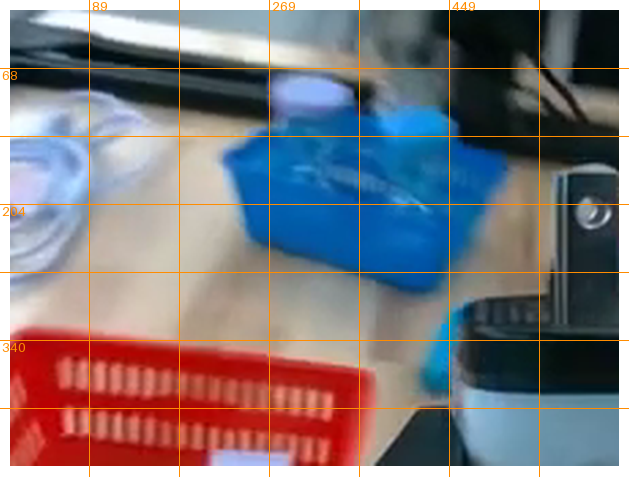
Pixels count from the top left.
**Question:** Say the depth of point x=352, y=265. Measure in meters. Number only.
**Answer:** 0.559

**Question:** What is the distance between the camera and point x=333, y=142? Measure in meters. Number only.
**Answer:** 0.563

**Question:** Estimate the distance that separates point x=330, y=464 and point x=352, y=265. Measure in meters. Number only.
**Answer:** 0.177

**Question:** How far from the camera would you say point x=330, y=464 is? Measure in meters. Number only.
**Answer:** 0.405

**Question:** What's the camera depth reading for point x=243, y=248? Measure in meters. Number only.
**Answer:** 0.581

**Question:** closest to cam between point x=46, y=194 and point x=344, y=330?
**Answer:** point x=344, y=330

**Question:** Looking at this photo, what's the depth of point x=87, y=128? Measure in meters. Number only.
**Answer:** 0.668

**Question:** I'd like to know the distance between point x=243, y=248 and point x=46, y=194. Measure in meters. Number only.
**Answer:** 0.122

